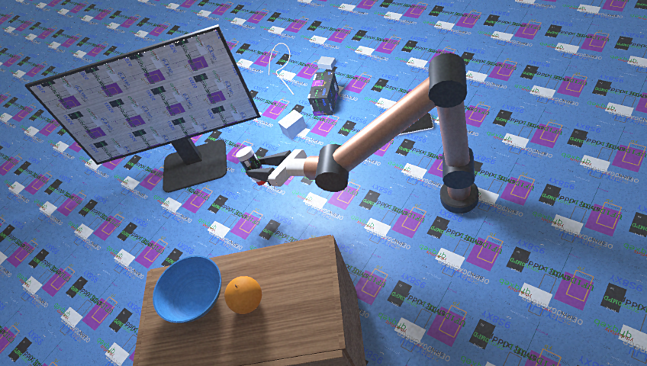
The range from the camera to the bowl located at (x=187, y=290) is 106 cm.
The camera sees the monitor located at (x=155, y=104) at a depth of 145 cm.
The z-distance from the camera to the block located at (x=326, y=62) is 181 cm.
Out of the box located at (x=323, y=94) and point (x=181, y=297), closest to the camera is point (x=181, y=297).
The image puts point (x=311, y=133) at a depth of 164 cm.
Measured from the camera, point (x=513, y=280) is 120 cm away.
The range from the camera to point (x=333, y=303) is 97 cm.
